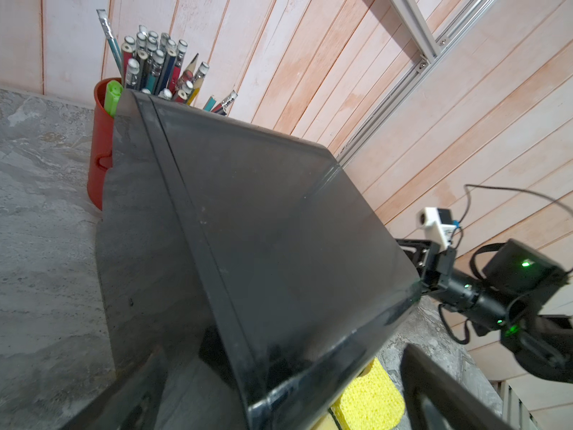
> Measuring distance in pixels from the image's bottom edge, which of the red pencil cup located at [103, 123] or the bright yellow wavy sponge located at [370, 405] is closer?
the bright yellow wavy sponge
> From the camera's view, which side of the bright yellow wavy sponge located at [370, 405] faces away from the red pencil cup located at [103, 123], left or right, so a sideways reach there won't hit the red pencil cup located at [103, 123]?
right
> Which direction, left or right as seen by the camera, moves the red pencil cup located at [103, 123] horizontally farther from the bright yellow wavy sponge located at [370, 405]?
left
> If you cropped rows off the bottom of the photo one at a time, which of the bright yellow wavy sponge located at [370, 405] or the red pencil cup located at [103, 123] would disappear first?
the bright yellow wavy sponge
